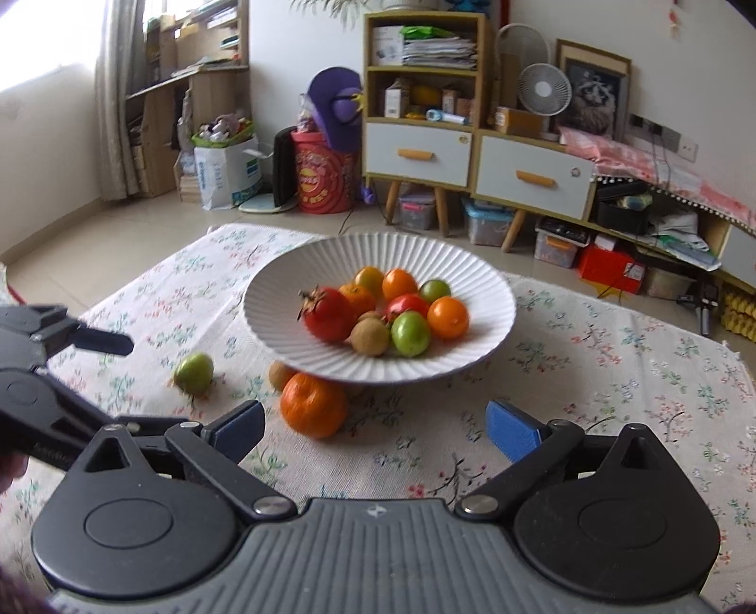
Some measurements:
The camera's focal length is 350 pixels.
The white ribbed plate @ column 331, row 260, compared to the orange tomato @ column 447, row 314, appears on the left side in the image.
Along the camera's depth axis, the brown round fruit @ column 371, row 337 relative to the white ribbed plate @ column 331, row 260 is closer.
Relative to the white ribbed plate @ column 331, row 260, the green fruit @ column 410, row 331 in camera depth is closer.
